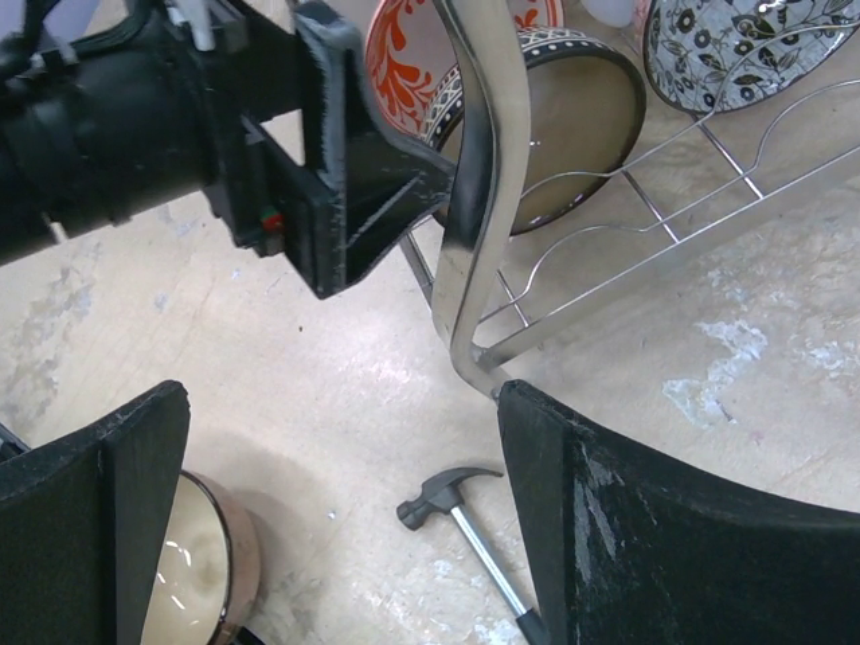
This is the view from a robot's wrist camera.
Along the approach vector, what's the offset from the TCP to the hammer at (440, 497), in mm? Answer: 55
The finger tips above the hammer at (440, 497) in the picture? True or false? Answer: true
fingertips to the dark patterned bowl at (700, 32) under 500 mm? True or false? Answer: true
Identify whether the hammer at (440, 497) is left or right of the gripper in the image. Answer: right
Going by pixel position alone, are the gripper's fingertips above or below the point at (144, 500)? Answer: above
